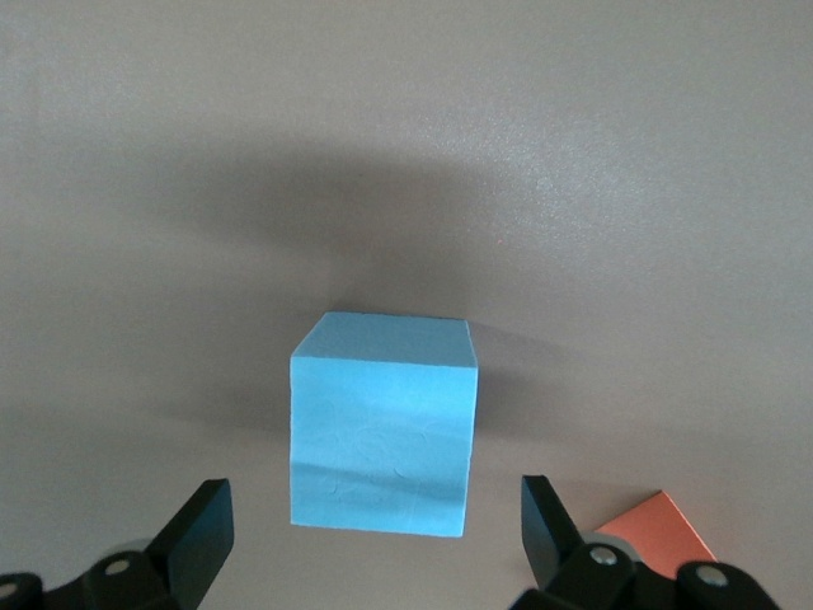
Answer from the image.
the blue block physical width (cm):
5.7
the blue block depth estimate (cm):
15.1
